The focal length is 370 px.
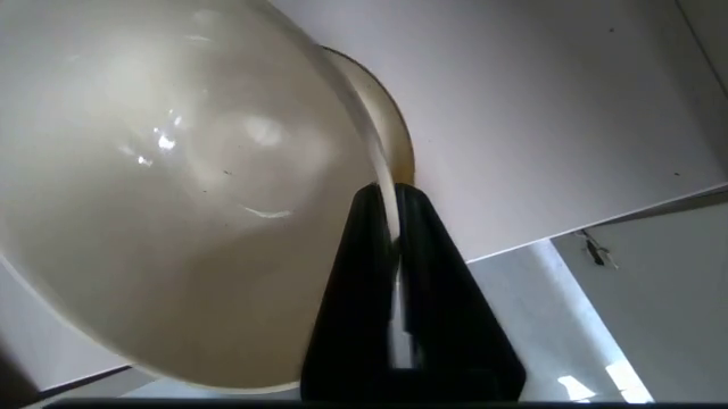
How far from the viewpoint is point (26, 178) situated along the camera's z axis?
0.156 meters

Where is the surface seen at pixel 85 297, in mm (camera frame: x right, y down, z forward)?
(-123, 42, 165)

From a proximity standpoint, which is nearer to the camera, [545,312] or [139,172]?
[139,172]

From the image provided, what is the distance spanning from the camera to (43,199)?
16.1 centimetres

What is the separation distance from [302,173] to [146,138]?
7.7cm

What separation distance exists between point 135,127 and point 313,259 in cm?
10.4

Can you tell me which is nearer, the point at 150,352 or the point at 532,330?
the point at 150,352

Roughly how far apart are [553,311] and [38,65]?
613 millimetres

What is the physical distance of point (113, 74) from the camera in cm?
15.9

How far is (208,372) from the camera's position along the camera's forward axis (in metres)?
0.156

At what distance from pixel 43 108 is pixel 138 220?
6.0 cm

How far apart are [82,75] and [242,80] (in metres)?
0.065

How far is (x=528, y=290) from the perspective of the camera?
1.836 ft

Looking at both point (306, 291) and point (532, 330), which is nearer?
point (306, 291)

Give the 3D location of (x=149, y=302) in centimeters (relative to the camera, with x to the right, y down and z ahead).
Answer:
(-9.9, 4.6, 17.3)

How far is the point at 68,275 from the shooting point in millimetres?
164

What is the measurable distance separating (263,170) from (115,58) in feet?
0.251

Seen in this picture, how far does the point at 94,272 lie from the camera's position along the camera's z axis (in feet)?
0.553

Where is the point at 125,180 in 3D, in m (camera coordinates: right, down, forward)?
(-0.114, -0.011, 0.178)

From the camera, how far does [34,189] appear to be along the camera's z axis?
0.158 m

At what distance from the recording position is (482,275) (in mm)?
581
